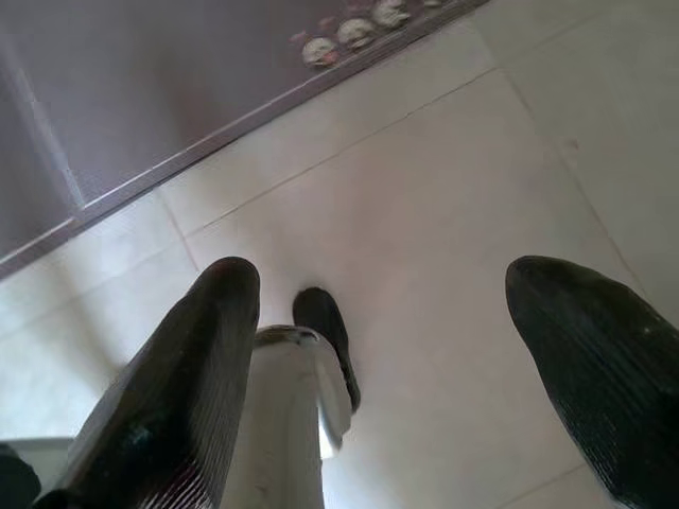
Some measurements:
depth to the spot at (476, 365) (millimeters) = 645
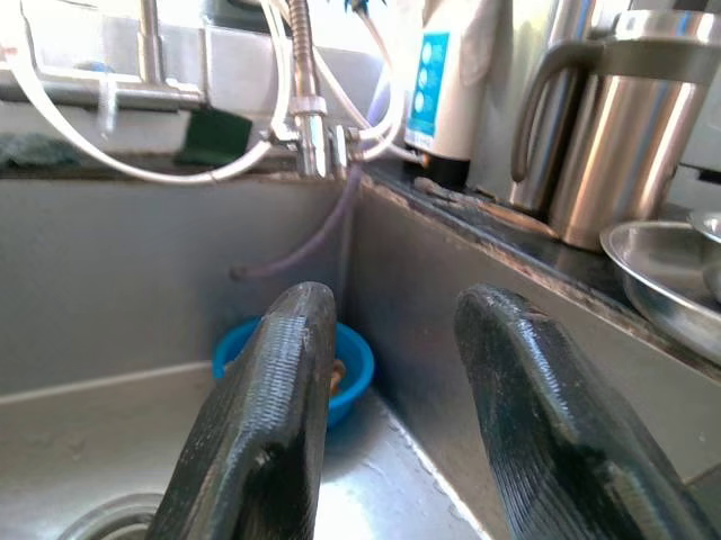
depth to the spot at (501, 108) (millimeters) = 410
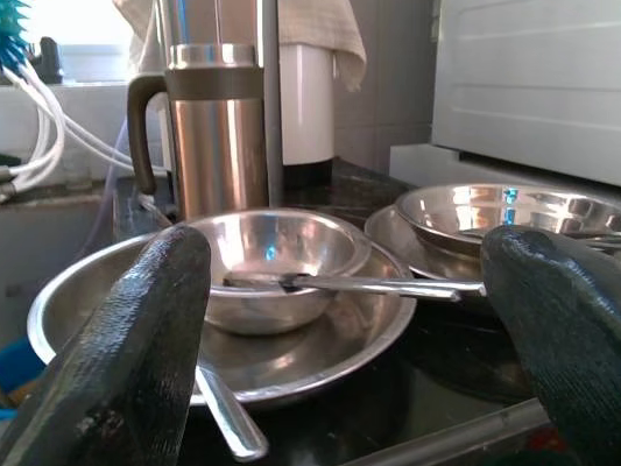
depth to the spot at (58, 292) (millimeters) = 249
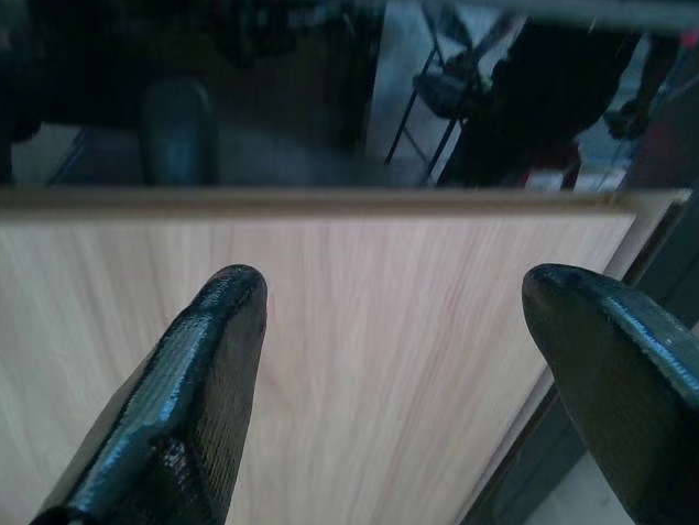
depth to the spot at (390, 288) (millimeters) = 294
